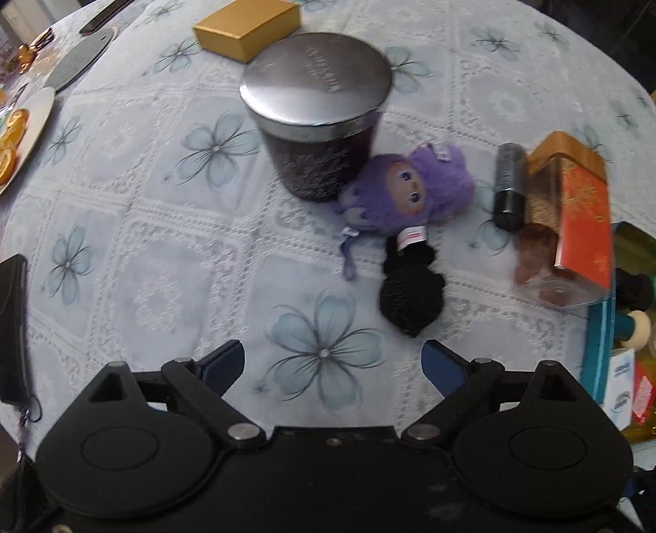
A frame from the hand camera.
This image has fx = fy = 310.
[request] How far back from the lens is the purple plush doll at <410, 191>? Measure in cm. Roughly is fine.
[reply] Roughly 18 cm from the viewpoint.
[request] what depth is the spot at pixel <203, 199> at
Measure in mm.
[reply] The camera is 218 mm from the spot at pixel <203, 199>.
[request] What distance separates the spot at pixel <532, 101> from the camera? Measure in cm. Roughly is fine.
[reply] Depth: 25 cm.
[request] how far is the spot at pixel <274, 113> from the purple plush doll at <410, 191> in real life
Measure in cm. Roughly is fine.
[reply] Close to 10 cm.
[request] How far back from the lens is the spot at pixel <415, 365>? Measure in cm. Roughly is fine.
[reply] It's 19 cm away.
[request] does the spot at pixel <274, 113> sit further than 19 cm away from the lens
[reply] nope
